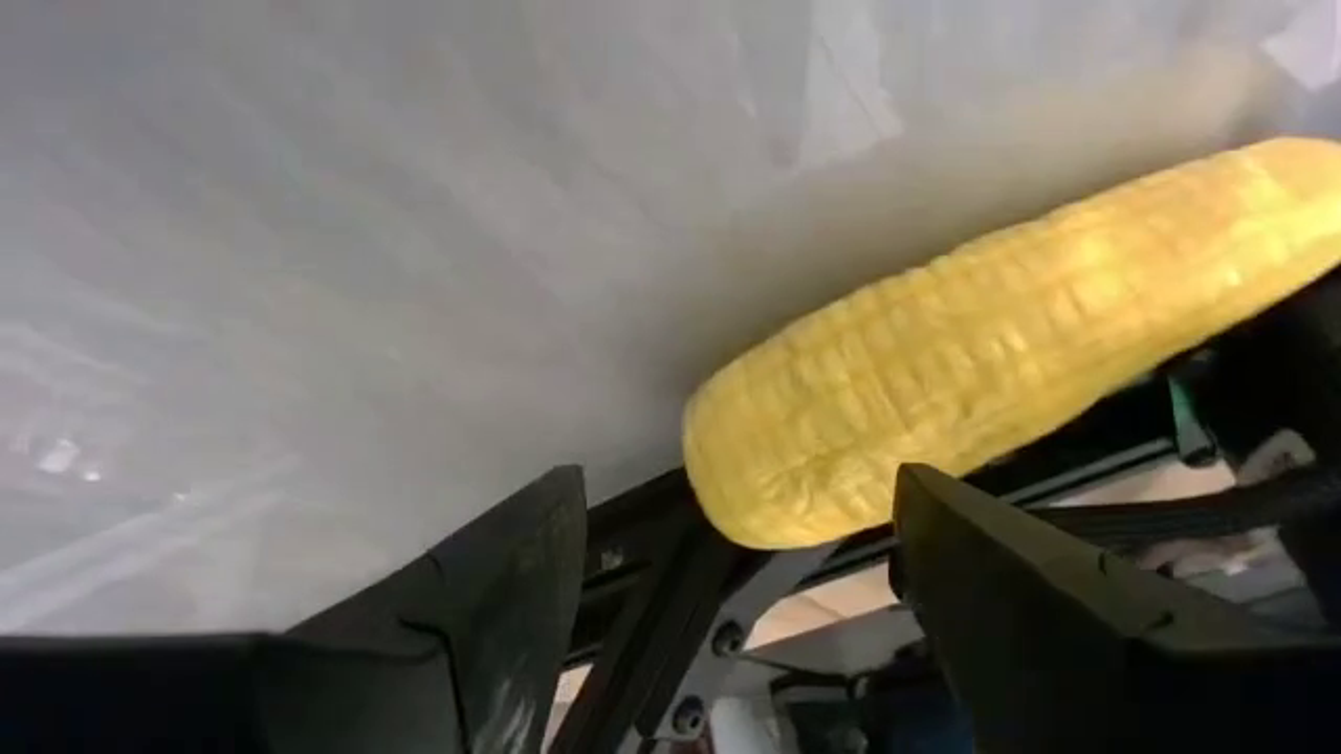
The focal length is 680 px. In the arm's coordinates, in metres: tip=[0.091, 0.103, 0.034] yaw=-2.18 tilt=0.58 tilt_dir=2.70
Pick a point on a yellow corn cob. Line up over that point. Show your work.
Yellow corn cob: pixel (1006, 359)
Spot straight below the gripper: (704, 285)
Gap right in the image: about 0.048 m
Gap up in the image: about 0.008 m (measured in the arm's xy plane; from this camera angle, the point appears below the landing spot)
Image right, in the arm's axes = (cos(yaw), sin(yaw)) = (cos(-2.18), sin(-2.18)) = (-0.572, -0.820)
Image up, in the arm's axes = (-sin(yaw), cos(yaw)) = (0.820, -0.572)
Move = gap right * image right + gap up * image up = 0.048 * (-0.572, -0.820) + 0.008 * (0.820, -0.572) = (-0.021, -0.044) m
Target = tip + move = (0.091, 0.103) + (-0.021, -0.044) = (0.070, 0.059) m
Distance to move = sqrt((-0.021)^2 + (-0.044)^2) = 0.049 m
Lined up before the move (within 0.02 m)? 0.049 >= 0.02, so no
